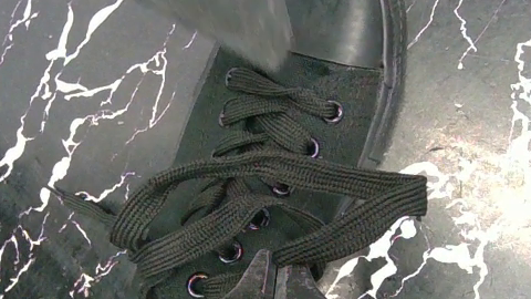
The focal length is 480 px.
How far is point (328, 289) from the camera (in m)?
0.23
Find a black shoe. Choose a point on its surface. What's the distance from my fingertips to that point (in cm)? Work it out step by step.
Where the fingertips would meet: at (278, 261), depth ≈ 14.9 cm
Black shoe: at (266, 187), depth ≈ 18.5 cm
Forward = object depth − fingertip depth = 18.5 − 14.9 = 3.6 cm
Right of the fingertips ≈ -0.7 cm
Down from the fingertips ≈ -2.4 cm
Distance = √(forward² + right² + down²) = √(3.6² + (-0.7)² + (-2.4)²) = 4.4 cm
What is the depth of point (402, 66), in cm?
20.5
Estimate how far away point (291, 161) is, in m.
0.18
